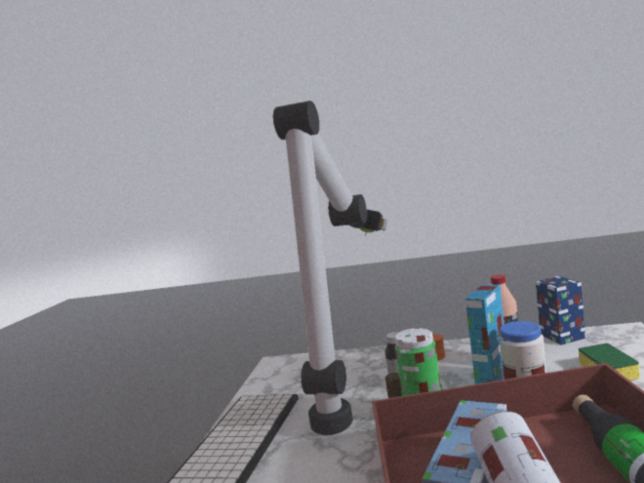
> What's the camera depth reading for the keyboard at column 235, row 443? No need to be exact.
89 centimeters.
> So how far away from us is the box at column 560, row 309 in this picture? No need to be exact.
106 centimeters.
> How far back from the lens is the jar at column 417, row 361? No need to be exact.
86 centimeters.
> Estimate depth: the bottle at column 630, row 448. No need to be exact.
62 centimeters.
